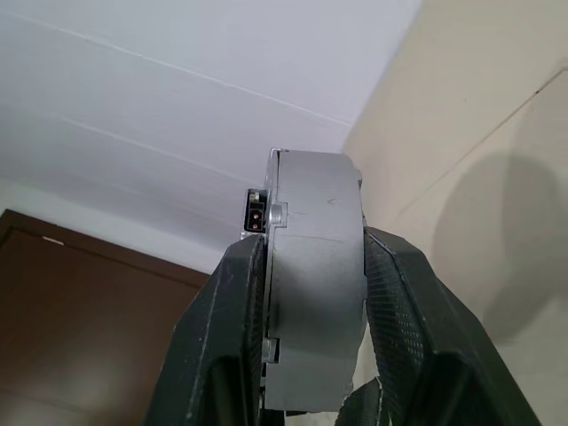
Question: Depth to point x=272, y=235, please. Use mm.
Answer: about 93 millimetres

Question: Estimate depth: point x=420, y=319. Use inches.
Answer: about 2.4 inches

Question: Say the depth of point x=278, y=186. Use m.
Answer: about 0.104 metres

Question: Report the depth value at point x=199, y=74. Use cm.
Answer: about 72.7 centimetres

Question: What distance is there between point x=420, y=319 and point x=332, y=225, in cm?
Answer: about 3.8 centimetres

